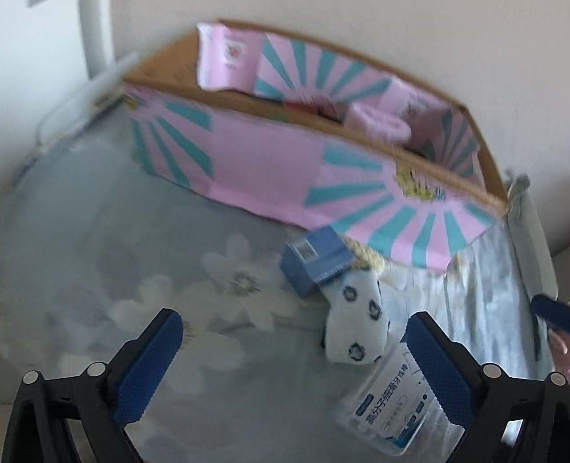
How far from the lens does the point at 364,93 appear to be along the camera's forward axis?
279 mm

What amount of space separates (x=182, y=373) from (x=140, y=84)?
0.664ft

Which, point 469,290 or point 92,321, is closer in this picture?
point 92,321

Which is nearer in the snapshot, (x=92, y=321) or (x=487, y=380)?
(x=487, y=380)

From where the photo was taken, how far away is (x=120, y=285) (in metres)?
0.169

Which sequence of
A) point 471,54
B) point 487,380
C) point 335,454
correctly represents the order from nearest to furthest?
point 487,380, point 335,454, point 471,54

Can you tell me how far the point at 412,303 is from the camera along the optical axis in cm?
20.7

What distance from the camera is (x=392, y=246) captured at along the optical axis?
0.216 metres

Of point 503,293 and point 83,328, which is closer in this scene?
point 83,328

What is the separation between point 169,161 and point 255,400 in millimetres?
195

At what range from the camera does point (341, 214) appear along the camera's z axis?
0.208m

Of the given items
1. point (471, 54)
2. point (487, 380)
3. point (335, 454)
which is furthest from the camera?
point (471, 54)

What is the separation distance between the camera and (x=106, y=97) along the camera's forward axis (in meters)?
0.287

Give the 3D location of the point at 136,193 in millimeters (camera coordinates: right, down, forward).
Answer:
(-131, -36, 215)

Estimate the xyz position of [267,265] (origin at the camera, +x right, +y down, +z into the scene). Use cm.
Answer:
(-1.3, 2.5, 20.2)

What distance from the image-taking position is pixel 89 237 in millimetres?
183

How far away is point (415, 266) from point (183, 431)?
0.745 feet

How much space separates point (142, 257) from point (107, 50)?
363 millimetres

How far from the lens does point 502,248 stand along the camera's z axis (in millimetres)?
281

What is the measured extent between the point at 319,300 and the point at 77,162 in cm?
27.9

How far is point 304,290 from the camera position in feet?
0.606

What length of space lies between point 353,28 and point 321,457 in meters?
0.413

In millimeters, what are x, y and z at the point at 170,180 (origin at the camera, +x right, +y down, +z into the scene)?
(-103, -47, 228)
